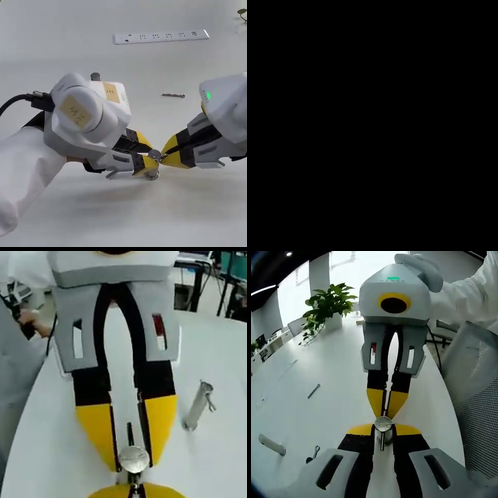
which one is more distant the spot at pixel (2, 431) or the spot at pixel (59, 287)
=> The spot at pixel (2, 431).
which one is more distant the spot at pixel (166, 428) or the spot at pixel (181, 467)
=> The spot at pixel (181, 467).
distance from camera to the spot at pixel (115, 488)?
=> ~8.9 centimeters.
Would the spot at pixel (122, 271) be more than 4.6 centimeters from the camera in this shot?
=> Yes.
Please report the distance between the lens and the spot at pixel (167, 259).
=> ~9.0 centimeters.
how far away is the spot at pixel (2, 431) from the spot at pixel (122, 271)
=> ~22.7 centimeters.
